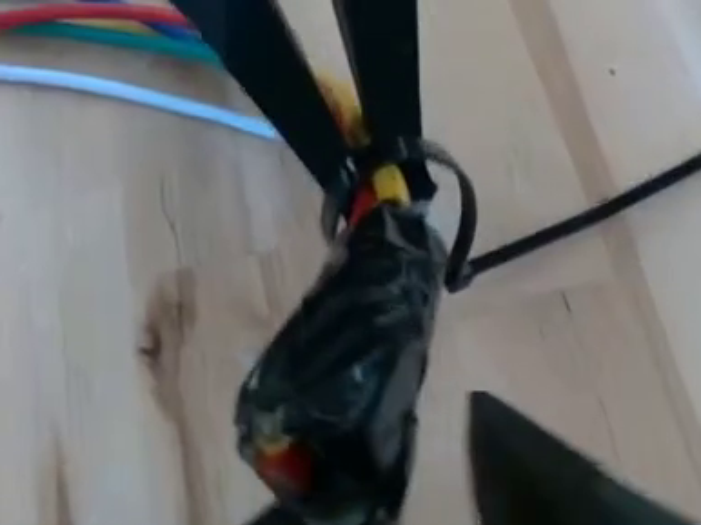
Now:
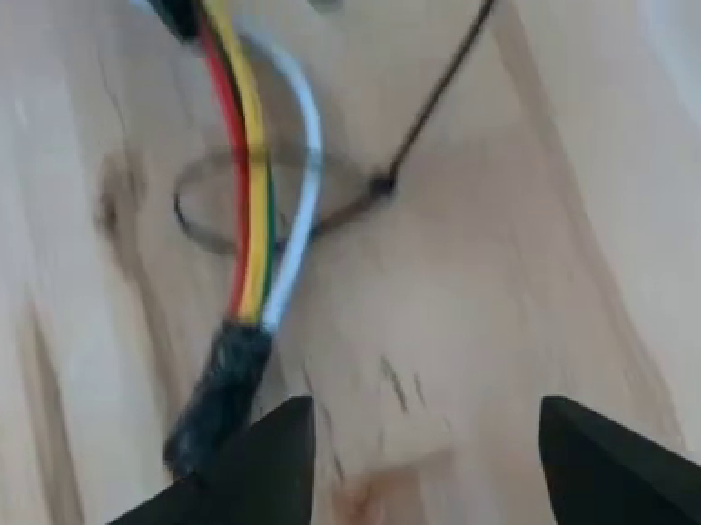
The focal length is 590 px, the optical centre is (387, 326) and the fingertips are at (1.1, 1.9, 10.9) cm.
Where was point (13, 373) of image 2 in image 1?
[27, 520]
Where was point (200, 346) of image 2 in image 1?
[239, 504]
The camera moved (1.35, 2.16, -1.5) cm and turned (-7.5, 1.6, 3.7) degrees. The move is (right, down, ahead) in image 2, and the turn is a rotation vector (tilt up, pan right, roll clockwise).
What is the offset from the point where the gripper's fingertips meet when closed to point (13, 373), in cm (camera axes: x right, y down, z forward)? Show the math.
Same point in image 1: (27, 520)
Lens distortion: small
Corrected for the turn = (27, 520) rotated by (7.5, -1.6, -3.7) degrees = (28, 463)
Parallax in y = 463 − 373 = 90 px
Pixels from centre = 463 − 326 = 137 px
Depth = (focal length × move down − pixels from centre × move ahead) ÷ parallax = (590 × 2.16 − 137 × (-1.5)) ÷ 90 = (1274.4 − (-205.5)) ÷ 90 = 1479.9 ÷ 90 = 16.4 cm
Right of the camera = (x − centre x) × depth ÷ focal length = (13 − 387) × 16.4 ÷ 590 = -10.4 cm
Down from the camera = (y − centre y) × depth ÷ focal length = (373 − 326) × 16.4 ÷ 590 = 1.3 cm
Offset = (right, down, depth) − fingertips = (-10.4, 1.3, 16.4) − (1.1, 1.9, 10.9) = (-11.5, -0.6, 5.5) cm
Between the fingers? no
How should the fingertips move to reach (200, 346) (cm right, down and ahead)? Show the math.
Same point in image 1: (239, 504)
Lens distortion: small
Corrected for the turn = (239, 504) rotated by (7.5, -1.6, -3.7) degrees = (235, 433)
Parallax in y = 433 − 346 = 87 px
Pixels from centre = 433 − 326 = 107 px
Depth = (focal length × move down − pixels from centre × move ahead) ÷ parallax = (590 × 2.16 − 107 × (-1.5)) ÷ 87 = (1274.4 − (-160.5)) ÷ 87 = 1434.9 ÷ 87 = 16.5 cm
Right of the camera = (x − centre x) × depth ÷ focal length = (200 − 387) × 16.5 ÷ 590 = -5.2 cm
Down from the camera = (y − centre y) × depth ÷ focal length = (346 − 326) × 16.5 ÷ 590 = 0.6 cm
Offset = (right, down, depth) − fingertips = (-5.2, 0.6, 16.5) − (1.1, 1.9, 10.9) = (-6.3, -1.3, 5.6) cm
Between the fingers? no
